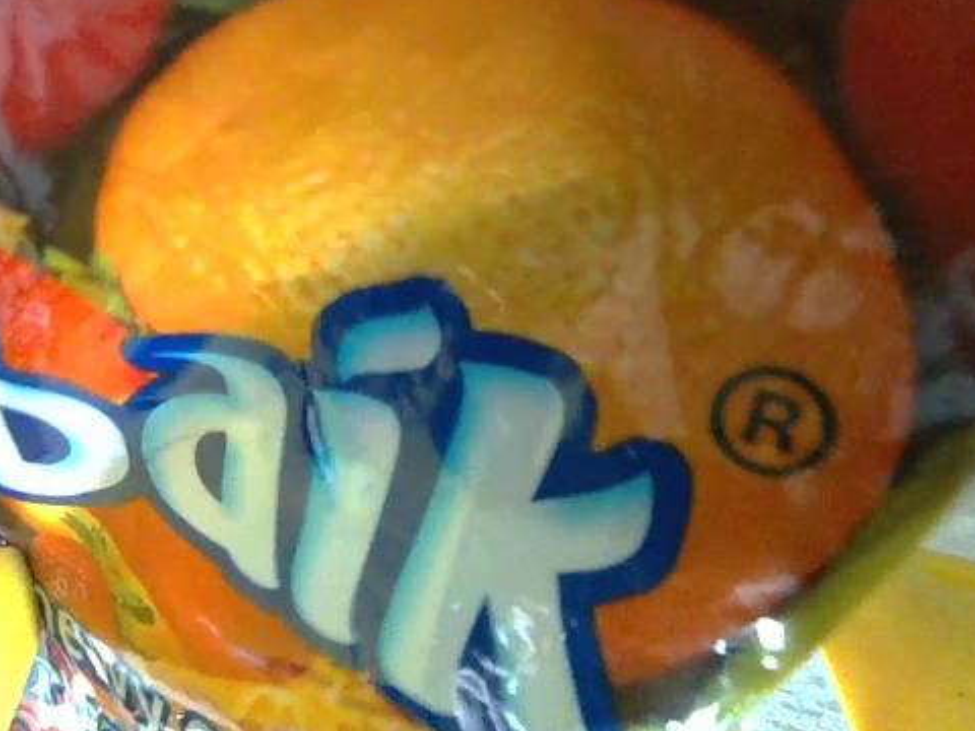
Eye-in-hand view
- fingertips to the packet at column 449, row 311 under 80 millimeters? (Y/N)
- Y
